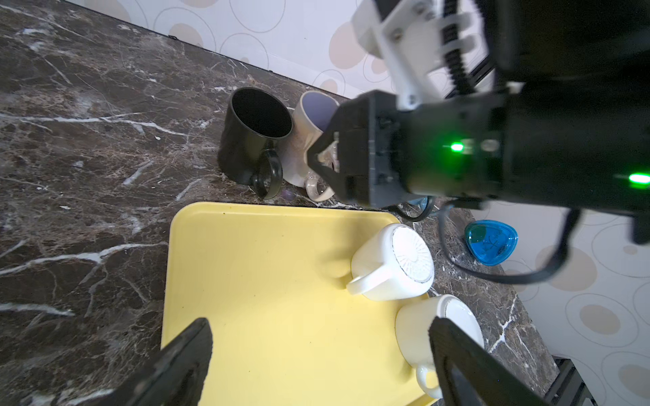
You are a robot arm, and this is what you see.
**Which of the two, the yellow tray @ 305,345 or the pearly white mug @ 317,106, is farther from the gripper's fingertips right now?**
the pearly white mug

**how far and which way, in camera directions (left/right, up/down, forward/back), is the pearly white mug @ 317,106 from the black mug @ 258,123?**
0.085m right, 0.028m up, 0.014m forward

